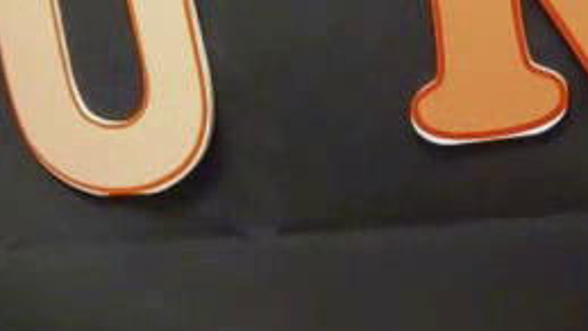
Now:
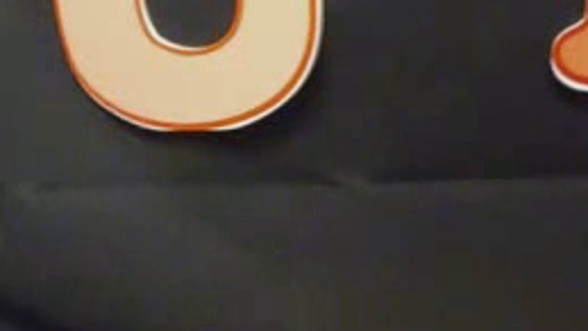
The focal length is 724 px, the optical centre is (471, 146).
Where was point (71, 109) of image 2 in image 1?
[29, 178]
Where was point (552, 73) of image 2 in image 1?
[414, 130]
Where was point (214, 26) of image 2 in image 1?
[129, 101]
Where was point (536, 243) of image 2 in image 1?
[431, 284]
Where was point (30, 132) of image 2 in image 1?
out of view
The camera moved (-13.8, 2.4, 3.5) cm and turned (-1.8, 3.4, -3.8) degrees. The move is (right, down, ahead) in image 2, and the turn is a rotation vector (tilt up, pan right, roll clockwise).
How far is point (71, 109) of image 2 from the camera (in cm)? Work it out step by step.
Match in image 1: (29, 178)
Lens distortion: too large to triangulate
Depth ≈ 62.2 cm
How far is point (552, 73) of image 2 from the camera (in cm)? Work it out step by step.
Match in image 1: (414, 130)
Lens distortion: too large to triangulate
Depth ≈ 55.2 cm
